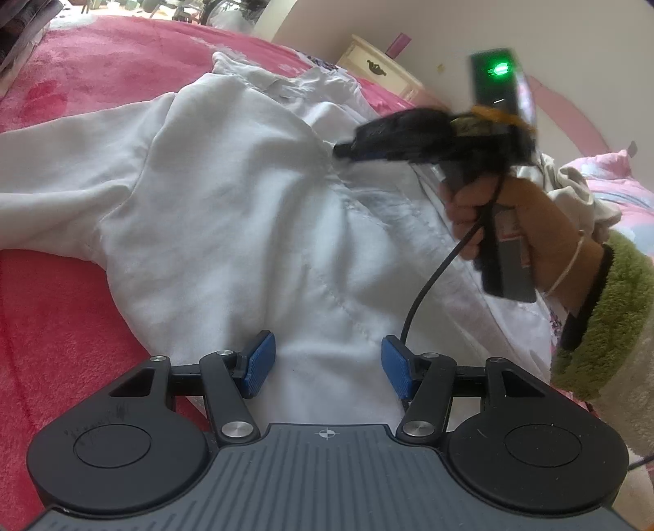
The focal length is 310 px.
farther item, the spot at x=466, y=48 vs the spot at x=437, y=324: the spot at x=466, y=48
closest between the spot at x=523, y=141 and the spot at x=250, y=60: the spot at x=523, y=141
the spot at x=454, y=157 depth (from camera): 176mm
the spot at x=131, y=121 distance from the spot at x=454, y=157: 229mm
the spot at x=131, y=121 depth (from camera): 169mm
the spot at x=280, y=120 range from camera: 245mm
line length the spot at x=250, y=60 to the spot at x=466, y=48: 1497mm
